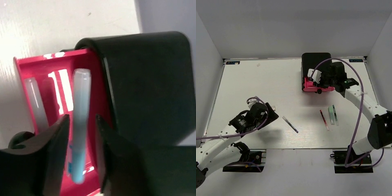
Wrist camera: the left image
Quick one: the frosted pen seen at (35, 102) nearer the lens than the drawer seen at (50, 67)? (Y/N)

Y.

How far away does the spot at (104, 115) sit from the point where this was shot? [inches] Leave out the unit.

7.4

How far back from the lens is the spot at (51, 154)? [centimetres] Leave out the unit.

7.2

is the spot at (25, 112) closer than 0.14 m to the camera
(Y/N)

N.

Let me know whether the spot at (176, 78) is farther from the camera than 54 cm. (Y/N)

N.

